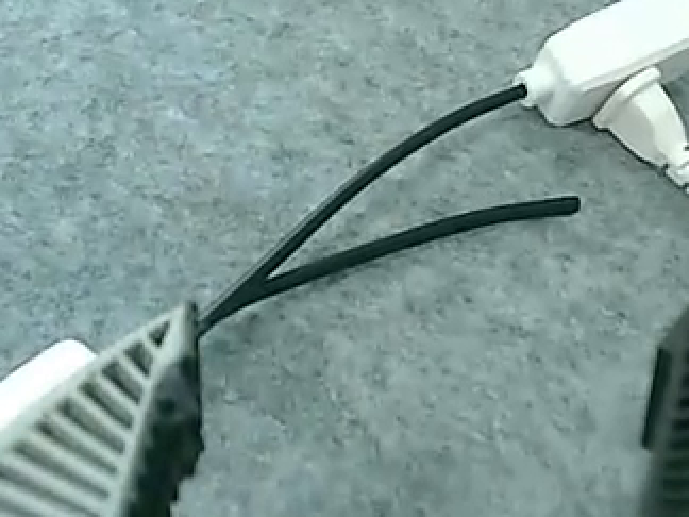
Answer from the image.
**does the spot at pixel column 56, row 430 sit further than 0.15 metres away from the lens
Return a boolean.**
False

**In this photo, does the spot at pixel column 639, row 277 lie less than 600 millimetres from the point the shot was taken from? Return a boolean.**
True

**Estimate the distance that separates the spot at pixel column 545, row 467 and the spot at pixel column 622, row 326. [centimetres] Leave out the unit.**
4.4

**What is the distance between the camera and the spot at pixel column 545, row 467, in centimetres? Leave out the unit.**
22.4

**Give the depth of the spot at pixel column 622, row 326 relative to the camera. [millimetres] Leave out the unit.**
245

